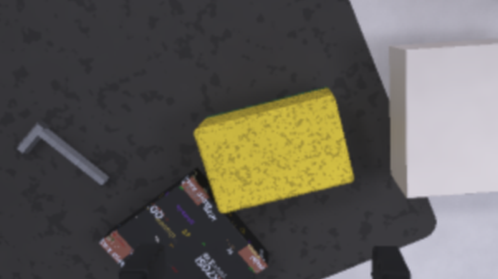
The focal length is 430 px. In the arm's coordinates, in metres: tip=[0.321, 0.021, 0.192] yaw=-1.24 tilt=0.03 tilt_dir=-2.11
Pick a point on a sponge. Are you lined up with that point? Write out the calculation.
Sponge: pixel (273, 151)
Spot straight below the gripper: (276, 166)
Error right in the image ≈ -0.002 m
Error up in the image ≈ 0.010 m
Image right, in the arm's axes = (cos(yaw), sin(yaw)) = (cos(-1.24), sin(-1.24)) = (0.325, -0.946)
Image up, in the arm's axes = (-sin(yaw), cos(yaw)) = (0.946, 0.325)
Move = error right * image right + error up * image up = -0.002 * (0.325, -0.946) + 0.010 * (0.946, 0.325) = (0.009, 0.005) m
Target = tip + move = (0.321, 0.021) + (0.009, 0.005) = (0.330, 0.026) m
Distance to move = sqrt(0.009^2 + 0.005^2) = 0.010 m
Lined up (within 0.02 m)? 0.010 < 0.02, so yes
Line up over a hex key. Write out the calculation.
Hex key: pixel (62, 147)
Spot straight below the gripper: (276, 166)
Error right in the image ≈ -0.157 m
Error up in the image ≈ 0.002 m
Image right, in the arm's axes = (cos(yaw), sin(yaw)) = (cos(-1.24), sin(-1.24)) = (0.325, -0.946)
Image up, in the arm's axes = (-sin(yaw), cos(yaw)) = (0.946, 0.325)
Move = error right * image right + error up * image up = -0.157 * (0.325, -0.946) + 0.002 * (0.946, 0.325) = (-0.049, 0.149) m
Target = tip + move = (0.321, 0.021) + (-0.049, 0.149) = (0.272, 0.170) m
Distance to move = sqrt((-0.049)^2 + 0.149^2) = 0.157 m
Lined up before the move (within 0.02 m)? 0.157 >= 0.02, so no
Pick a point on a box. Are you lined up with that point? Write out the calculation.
Box: pixel (192, 246)
Spot straight below the gripper: (276, 166)
Error right in the image ≈ -0.063 m
Error up in the image ≈ -0.070 m
Image right, in the arm's axes = (cos(yaw), sin(yaw)) = (cos(-1.24), sin(-1.24)) = (0.325, -0.946)
Image up, in the arm's axes = (-sin(yaw), cos(yaw)) = (0.946, 0.325)
Move = error right * image right + error up * image up = -0.063 * (0.325, -0.946) + (-0.070) * (0.946, 0.325) = (-0.087, 0.037) m
Target = tip + move = (0.321, 0.021) + (-0.087, 0.037) = (0.234, 0.058) m
Distance to move = sqrt((-0.087)^2 + 0.037^2) = 0.095 m
Lined up (within 0.02 m)? 0.095 >= 0.02, so no
